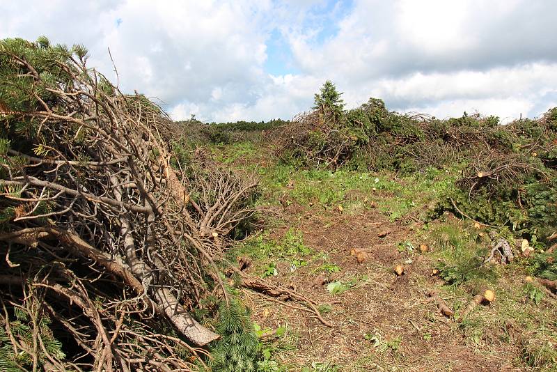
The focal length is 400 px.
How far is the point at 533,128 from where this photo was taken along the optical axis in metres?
11.3

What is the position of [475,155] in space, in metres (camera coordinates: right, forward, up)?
(4.74, 9.64, 0.73)

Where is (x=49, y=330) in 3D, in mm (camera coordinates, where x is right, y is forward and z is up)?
(-1442, 2521, -908)

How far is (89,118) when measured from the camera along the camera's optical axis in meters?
2.43

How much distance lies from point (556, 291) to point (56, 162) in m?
4.56

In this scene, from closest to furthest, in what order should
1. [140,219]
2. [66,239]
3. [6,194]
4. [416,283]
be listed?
[6,194]
[66,239]
[140,219]
[416,283]

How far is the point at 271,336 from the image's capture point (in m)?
3.55

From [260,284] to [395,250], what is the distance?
6.09 ft

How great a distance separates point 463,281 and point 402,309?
796mm

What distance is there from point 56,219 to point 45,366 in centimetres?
94

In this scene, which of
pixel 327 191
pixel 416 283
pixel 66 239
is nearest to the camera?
pixel 66 239

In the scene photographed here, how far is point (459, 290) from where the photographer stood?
4.06m

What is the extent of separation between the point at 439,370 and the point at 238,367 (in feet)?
5.15

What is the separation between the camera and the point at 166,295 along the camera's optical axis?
10.1 feet

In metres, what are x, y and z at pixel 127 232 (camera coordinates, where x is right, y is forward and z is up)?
(-1.12, 2.97, -0.34)

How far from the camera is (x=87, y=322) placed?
289 cm

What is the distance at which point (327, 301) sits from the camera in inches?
161

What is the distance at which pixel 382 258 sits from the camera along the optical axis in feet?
16.0

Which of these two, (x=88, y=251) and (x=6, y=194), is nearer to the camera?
(x=6, y=194)

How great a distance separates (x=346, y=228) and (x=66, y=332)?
12.9ft

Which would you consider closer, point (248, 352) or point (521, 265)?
point (248, 352)

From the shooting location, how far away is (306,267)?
4840mm
